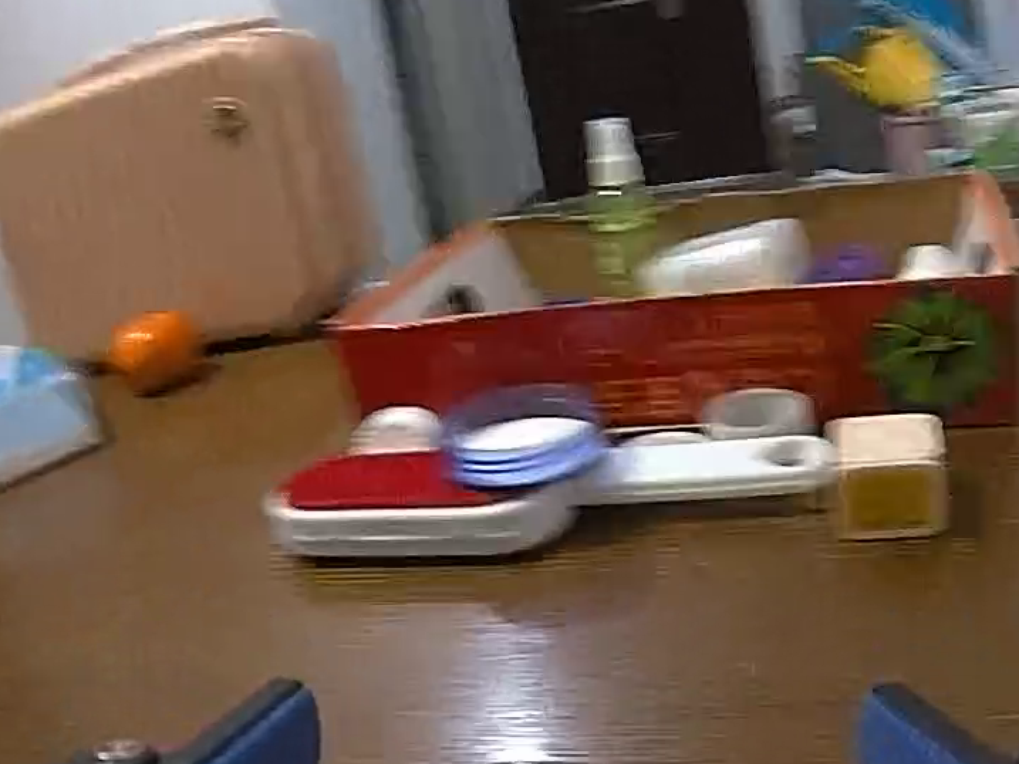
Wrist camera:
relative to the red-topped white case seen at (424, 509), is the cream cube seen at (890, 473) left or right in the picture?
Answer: right
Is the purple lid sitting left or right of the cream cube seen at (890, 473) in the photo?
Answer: left
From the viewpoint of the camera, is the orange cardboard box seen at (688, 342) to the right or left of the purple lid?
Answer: right
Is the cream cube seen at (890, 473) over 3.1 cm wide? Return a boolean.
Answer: True
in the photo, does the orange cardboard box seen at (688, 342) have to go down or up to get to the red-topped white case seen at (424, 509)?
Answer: down
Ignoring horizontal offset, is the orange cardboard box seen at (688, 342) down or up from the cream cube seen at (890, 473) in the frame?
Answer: up
